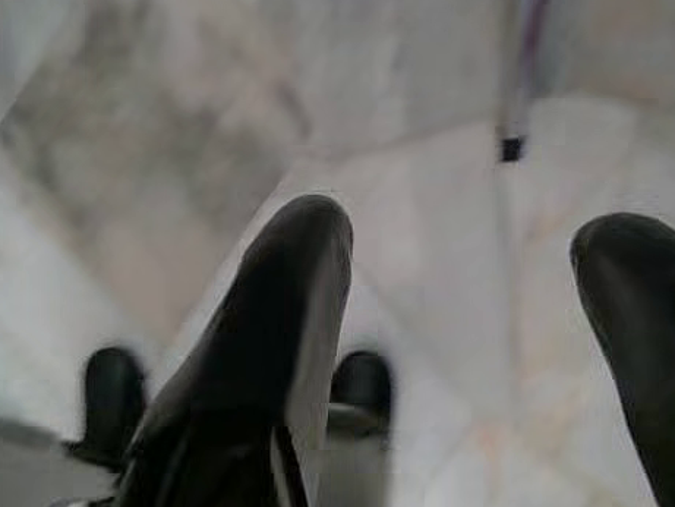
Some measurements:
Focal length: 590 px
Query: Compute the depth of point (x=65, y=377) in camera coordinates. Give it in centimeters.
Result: Depth: 68.8 cm.
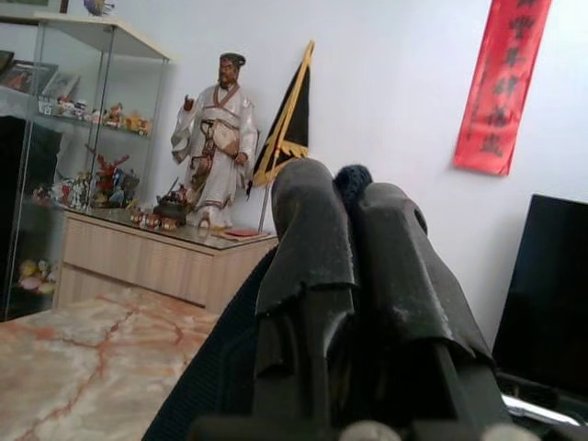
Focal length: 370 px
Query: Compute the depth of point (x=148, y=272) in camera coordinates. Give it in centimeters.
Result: Depth: 103.0 cm.
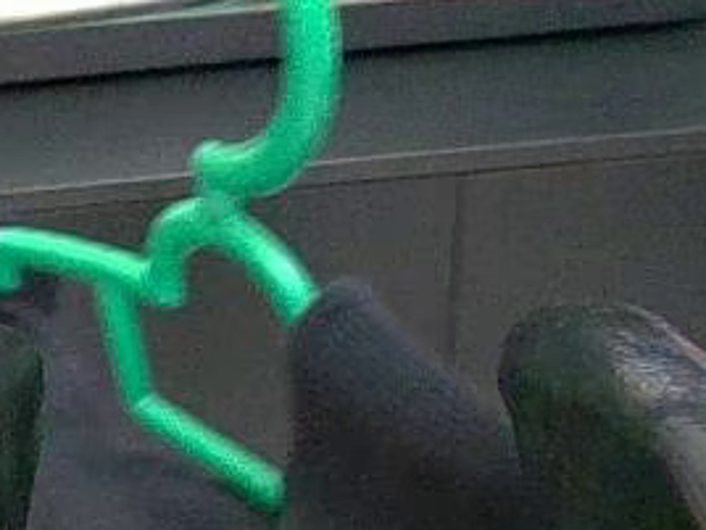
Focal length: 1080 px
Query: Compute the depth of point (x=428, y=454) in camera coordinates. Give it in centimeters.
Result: Depth: 12.3 cm.
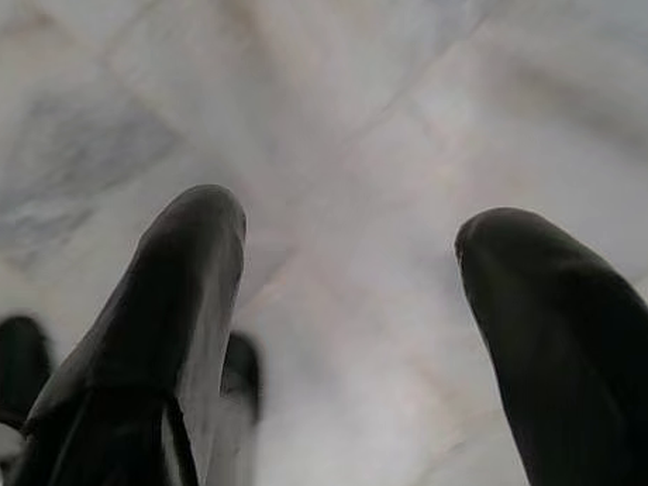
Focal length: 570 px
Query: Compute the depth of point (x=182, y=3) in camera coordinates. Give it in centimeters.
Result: Depth: 64.0 cm.
